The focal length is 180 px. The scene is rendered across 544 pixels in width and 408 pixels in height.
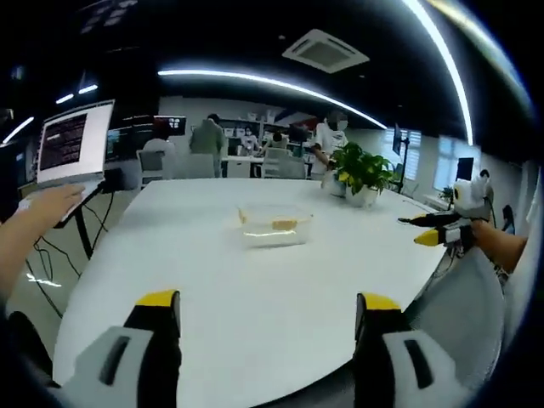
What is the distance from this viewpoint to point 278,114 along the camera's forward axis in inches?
228.13

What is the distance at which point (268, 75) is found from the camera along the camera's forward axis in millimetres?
3427

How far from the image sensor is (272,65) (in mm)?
3040

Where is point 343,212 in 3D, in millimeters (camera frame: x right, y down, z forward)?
(335, 7, 761)

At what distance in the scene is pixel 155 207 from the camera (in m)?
0.592

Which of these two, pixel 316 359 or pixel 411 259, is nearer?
pixel 316 359

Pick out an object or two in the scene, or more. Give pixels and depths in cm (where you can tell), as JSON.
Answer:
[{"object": "laptop", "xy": [72, 144]}, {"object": "white table", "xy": [204, 280], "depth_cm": 29.3}, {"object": "potted plant", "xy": [361, 174], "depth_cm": 81.1}, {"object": "clear plastic food container", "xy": [274, 225]}]

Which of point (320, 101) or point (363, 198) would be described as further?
point (320, 101)

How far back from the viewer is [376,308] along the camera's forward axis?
0.255 feet

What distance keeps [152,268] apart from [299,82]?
4.913 m

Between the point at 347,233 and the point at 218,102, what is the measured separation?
6.105m

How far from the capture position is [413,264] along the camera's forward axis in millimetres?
371

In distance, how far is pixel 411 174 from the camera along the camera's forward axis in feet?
13.879

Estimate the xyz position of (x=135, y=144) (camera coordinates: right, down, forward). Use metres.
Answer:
(-3.597, -1.784, 3.586)

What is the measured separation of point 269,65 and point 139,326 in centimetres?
439.9

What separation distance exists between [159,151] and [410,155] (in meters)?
6.428

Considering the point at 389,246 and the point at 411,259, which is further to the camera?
the point at 389,246

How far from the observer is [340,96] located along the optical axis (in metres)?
4.056
